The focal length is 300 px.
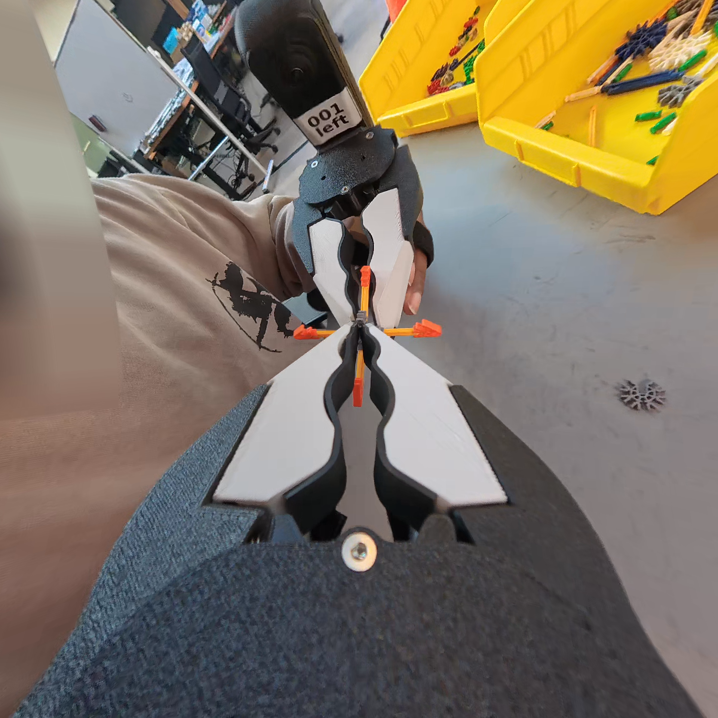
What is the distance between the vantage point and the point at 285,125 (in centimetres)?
343.2

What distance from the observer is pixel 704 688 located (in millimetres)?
148

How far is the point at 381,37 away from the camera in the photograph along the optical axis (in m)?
2.468

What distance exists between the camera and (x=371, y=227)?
0.188 meters

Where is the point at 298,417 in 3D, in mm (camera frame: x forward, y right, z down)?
(84, -17, 17)

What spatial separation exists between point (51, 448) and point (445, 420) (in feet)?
0.835

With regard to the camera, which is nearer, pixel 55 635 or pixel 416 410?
pixel 416 410

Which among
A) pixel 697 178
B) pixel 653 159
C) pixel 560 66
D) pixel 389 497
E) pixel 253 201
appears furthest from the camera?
pixel 253 201

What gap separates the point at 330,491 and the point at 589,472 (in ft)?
0.709

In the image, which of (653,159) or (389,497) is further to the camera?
(653,159)

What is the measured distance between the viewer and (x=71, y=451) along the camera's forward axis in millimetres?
202

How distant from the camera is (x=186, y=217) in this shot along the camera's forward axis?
36.3 centimetres

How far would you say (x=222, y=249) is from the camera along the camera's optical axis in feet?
1.282

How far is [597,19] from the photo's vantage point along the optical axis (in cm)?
29.2

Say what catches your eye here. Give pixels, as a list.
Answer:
- hub (361, 316)

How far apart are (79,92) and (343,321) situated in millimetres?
3576

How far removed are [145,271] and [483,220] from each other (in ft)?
1.173

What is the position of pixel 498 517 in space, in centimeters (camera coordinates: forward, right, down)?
(6.1, 2.8, 3.2)
